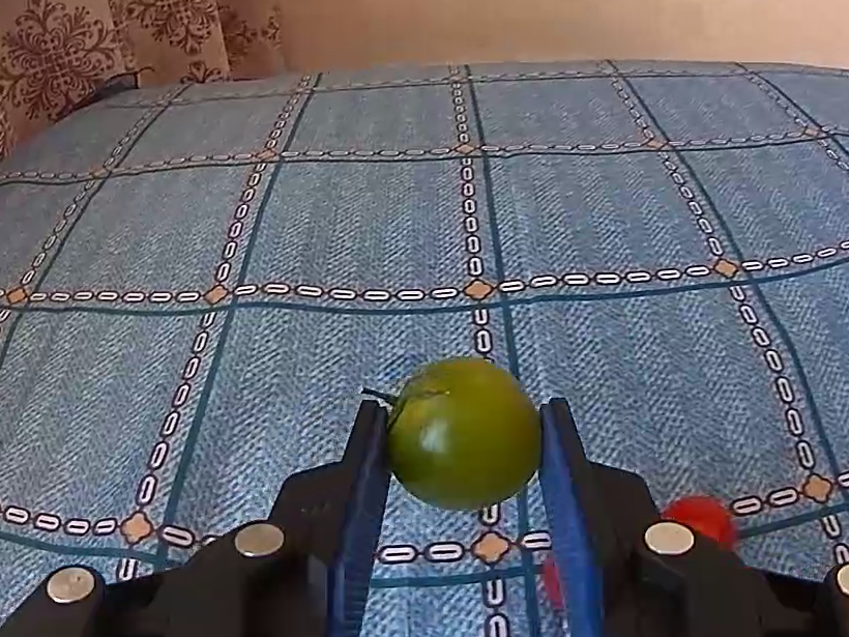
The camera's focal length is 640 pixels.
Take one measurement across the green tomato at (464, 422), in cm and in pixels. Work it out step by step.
Real size ≈ 2.9 cm
Edges: (464, 356), (464, 511)
Apparent size = 511 - 356 = 155 px
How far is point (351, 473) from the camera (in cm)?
9.6
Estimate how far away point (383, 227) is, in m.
0.335
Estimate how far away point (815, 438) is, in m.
0.222
